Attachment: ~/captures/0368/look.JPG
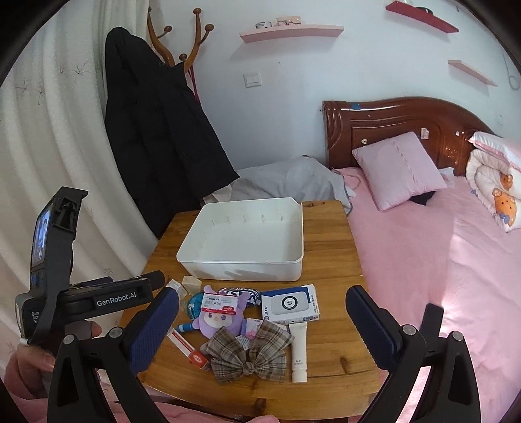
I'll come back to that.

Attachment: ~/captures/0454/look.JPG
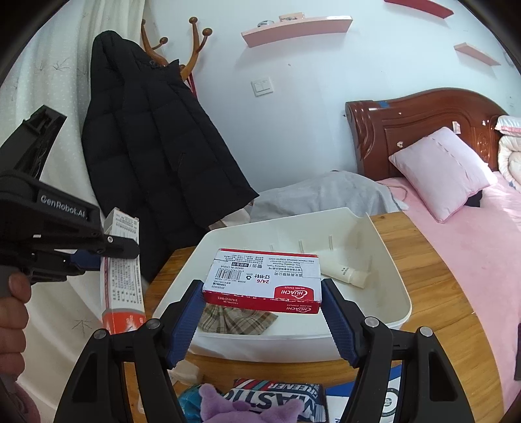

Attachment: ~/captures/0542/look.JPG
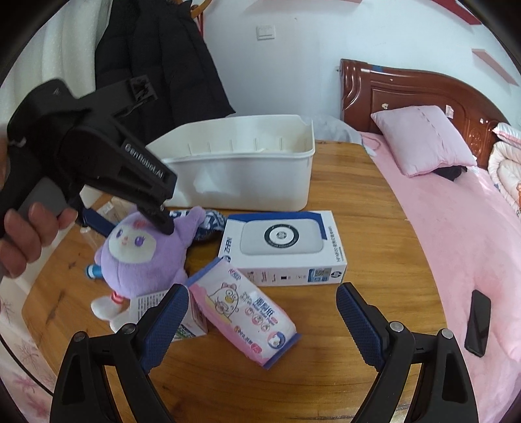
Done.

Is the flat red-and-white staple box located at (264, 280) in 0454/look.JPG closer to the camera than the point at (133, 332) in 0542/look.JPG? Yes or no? No
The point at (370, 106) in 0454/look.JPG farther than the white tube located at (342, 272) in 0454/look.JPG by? 34.0 cm
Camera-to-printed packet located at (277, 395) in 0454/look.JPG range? 14.8 cm
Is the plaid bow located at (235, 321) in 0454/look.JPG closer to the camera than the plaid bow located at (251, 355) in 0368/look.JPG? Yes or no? Yes
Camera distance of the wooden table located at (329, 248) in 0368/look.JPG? 53.1 cm
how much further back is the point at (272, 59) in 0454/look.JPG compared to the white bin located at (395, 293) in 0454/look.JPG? 48.4 cm
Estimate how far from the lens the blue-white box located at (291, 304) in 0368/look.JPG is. 39.6 cm
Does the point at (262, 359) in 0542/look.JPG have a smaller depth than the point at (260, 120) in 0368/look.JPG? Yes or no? Yes
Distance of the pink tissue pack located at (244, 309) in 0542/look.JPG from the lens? 13.7 cm
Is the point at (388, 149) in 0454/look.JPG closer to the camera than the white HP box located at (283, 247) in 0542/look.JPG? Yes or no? No
